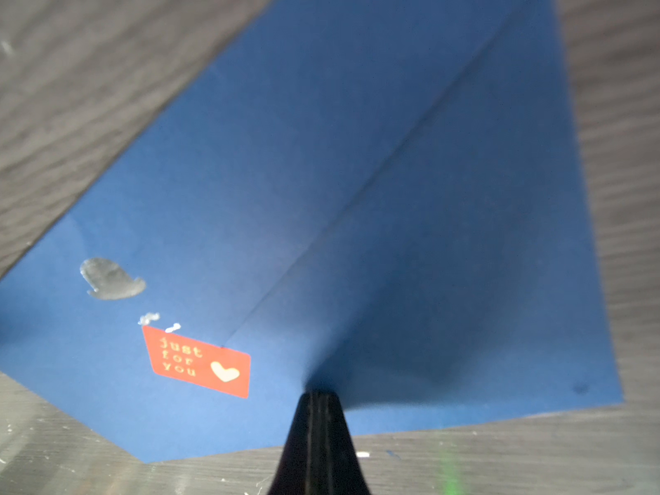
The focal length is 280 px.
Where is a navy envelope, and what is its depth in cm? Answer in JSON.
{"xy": [330, 192], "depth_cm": 5.5}
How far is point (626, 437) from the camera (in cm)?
7.6
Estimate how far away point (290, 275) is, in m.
0.066
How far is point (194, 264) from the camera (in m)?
0.070
